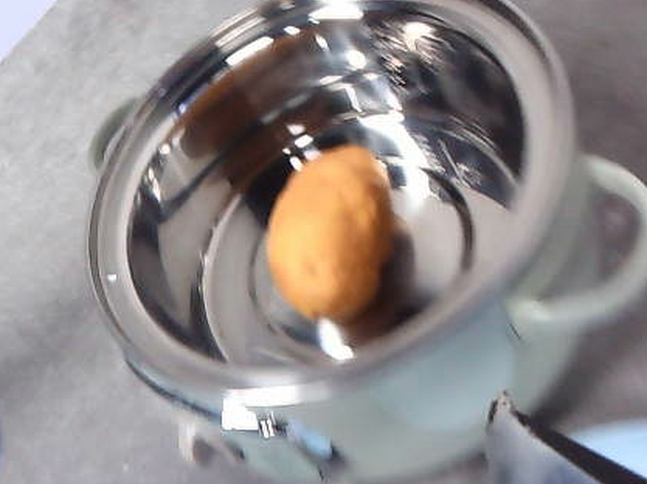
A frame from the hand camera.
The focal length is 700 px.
Operator: What's the spacing between the jaw tips and the potato at (331, 231)?
Robot: About 22.2 centimetres.
